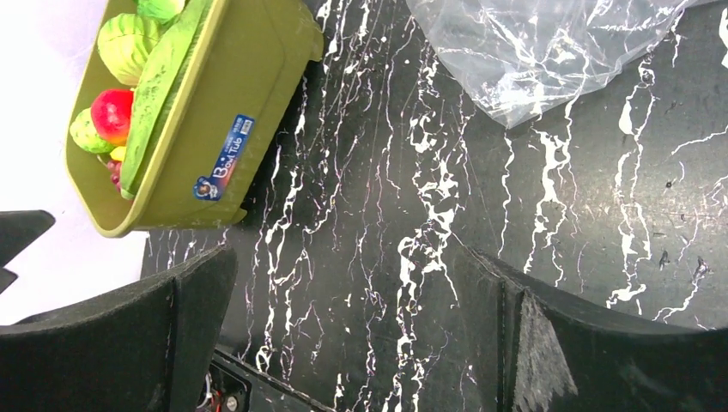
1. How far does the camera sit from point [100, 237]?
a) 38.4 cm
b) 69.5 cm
b
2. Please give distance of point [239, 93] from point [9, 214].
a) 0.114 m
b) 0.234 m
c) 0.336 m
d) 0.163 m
b
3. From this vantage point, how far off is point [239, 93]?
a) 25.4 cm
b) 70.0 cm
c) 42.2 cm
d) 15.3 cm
c
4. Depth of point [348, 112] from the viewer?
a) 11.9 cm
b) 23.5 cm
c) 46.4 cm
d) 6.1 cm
c
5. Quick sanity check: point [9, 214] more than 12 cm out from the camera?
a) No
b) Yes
b
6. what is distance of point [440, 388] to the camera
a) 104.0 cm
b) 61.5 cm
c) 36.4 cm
c
